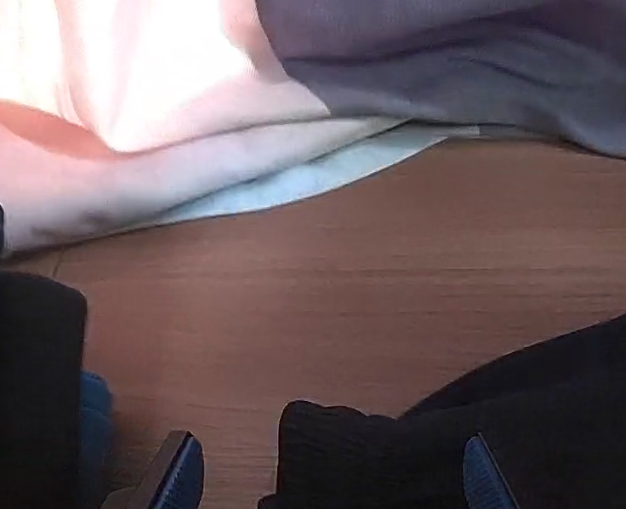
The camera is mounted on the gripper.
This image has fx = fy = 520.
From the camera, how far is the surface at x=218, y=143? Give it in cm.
The surface at x=218, y=143 sits about 27.8 cm away.

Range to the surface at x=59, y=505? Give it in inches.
It's 4.8 in away.

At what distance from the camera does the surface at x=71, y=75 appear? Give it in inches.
Looks like 9.5 in.

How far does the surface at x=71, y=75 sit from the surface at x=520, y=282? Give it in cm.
Around 24.5 cm, point to point.

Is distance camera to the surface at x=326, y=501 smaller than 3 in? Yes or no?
No.

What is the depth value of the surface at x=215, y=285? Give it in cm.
24.5 cm or so.

